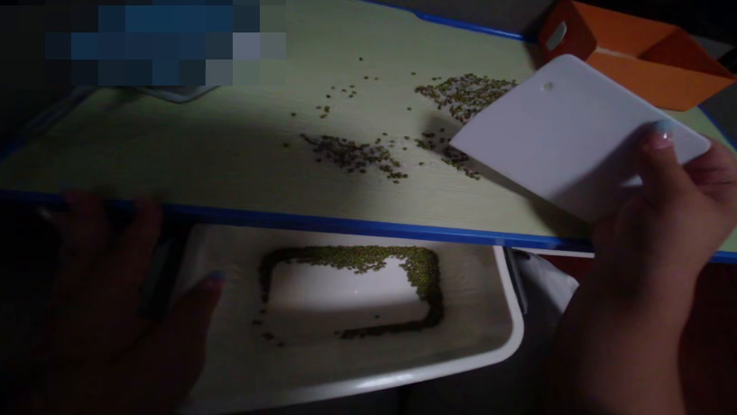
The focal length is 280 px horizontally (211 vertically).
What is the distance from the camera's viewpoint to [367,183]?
21.3cm

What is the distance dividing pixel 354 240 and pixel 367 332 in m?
0.13

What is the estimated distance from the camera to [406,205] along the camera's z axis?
0.20 meters

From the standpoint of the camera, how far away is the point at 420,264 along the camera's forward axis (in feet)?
1.09

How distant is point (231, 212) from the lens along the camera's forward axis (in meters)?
0.20

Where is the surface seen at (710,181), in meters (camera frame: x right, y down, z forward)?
(0.181, -0.019, 0.117)

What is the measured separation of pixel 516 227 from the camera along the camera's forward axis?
19.0 centimetres

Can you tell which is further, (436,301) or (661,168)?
(436,301)

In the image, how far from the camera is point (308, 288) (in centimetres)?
31.0

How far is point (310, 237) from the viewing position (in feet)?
1.10

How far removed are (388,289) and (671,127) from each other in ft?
0.97

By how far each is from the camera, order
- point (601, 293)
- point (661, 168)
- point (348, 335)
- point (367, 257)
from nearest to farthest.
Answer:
point (661, 168) → point (601, 293) → point (348, 335) → point (367, 257)

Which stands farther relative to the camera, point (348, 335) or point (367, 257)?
point (367, 257)

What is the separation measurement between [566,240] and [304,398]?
216 mm

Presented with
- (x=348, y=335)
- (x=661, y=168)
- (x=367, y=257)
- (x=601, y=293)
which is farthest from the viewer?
(x=367, y=257)

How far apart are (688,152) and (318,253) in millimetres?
321

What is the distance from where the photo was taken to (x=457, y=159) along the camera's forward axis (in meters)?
0.23

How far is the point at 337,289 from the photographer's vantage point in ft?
1.02

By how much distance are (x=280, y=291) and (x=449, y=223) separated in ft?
0.67

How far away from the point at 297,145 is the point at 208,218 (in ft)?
0.29

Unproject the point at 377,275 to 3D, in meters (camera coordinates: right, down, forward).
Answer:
(0.011, 0.102, 0.324)

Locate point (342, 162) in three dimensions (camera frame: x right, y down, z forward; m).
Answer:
(-0.018, -0.045, 0.222)
